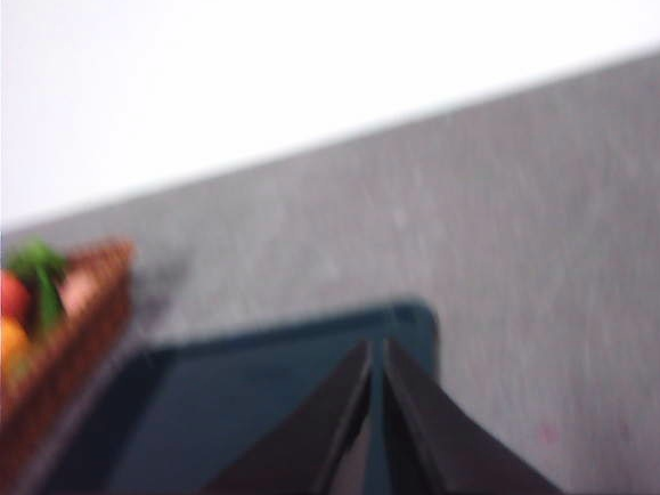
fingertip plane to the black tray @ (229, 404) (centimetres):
18
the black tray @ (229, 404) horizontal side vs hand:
left
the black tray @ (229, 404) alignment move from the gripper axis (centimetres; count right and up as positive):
(-10, -17)
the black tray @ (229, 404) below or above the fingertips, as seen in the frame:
below
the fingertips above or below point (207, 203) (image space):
below
